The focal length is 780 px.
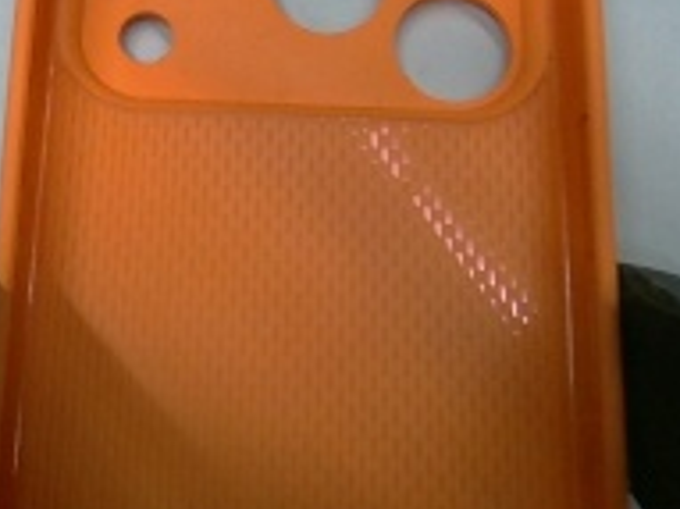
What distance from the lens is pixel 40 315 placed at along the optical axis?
8.4 cm

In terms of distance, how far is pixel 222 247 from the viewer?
0.290ft

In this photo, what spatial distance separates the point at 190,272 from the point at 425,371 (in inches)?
1.13

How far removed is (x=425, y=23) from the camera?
10.0 cm

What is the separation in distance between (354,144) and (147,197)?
2.5 centimetres

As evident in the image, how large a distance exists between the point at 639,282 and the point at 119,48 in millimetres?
65

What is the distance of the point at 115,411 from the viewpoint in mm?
83

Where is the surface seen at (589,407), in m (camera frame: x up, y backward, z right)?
(-0.016, -0.089, 0.026)

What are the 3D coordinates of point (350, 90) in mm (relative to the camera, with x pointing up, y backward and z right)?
(20, -95, 1)

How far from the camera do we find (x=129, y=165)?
3.48 inches

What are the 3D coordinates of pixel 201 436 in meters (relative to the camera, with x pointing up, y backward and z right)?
(-0.020, -0.084, -0.015)

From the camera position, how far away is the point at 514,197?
95 millimetres

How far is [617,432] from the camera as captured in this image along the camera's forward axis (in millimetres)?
87

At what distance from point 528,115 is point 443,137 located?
1.1 centimetres

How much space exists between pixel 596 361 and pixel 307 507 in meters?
0.035

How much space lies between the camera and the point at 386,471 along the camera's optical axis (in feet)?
0.283

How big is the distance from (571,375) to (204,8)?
61 mm

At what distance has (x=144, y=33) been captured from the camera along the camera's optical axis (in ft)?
0.307
